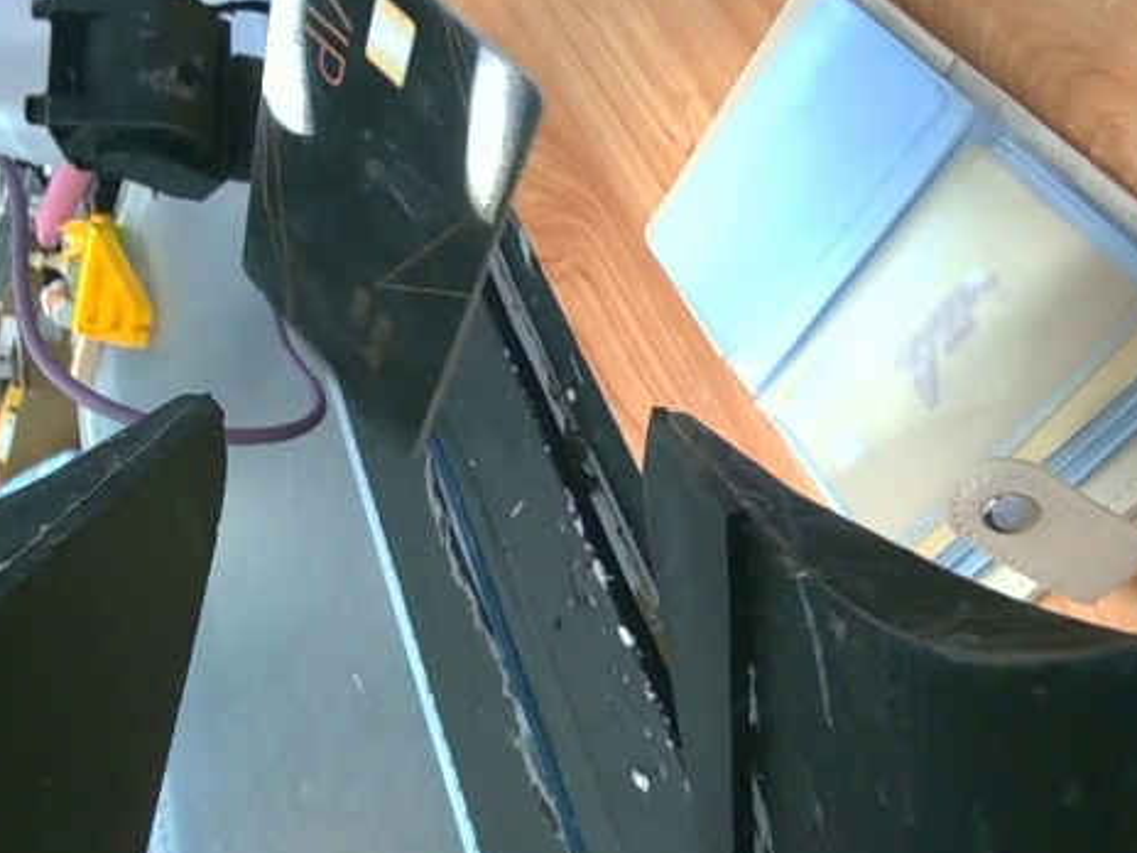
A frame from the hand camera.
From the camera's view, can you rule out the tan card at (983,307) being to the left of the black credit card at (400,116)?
yes

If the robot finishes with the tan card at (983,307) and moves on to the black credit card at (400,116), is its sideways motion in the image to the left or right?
left

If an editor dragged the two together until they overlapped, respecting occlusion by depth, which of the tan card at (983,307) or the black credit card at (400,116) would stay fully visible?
the black credit card

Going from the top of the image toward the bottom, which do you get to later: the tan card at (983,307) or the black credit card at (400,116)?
the tan card

